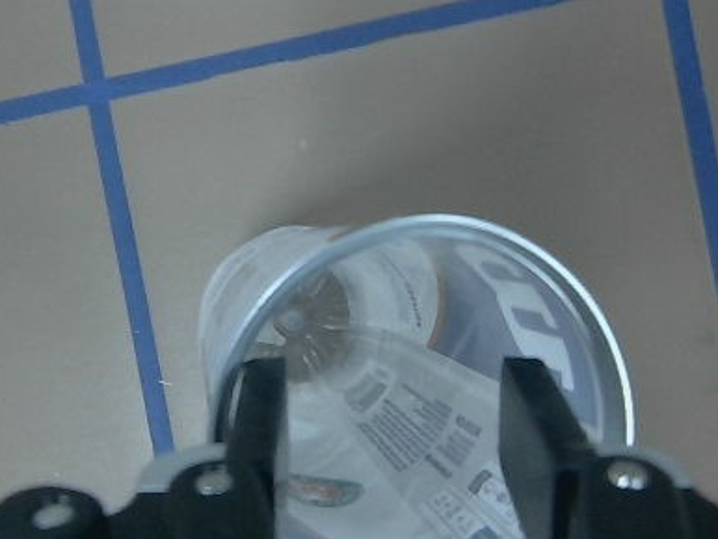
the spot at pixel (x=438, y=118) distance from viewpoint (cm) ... 35.5
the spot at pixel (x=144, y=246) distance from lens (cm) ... 37.3
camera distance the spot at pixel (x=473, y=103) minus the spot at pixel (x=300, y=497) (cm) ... 13.2
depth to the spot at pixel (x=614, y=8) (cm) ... 34.3
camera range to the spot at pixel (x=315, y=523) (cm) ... 20.9
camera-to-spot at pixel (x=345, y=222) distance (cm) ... 36.2
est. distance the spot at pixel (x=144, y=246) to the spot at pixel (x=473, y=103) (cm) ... 15.2
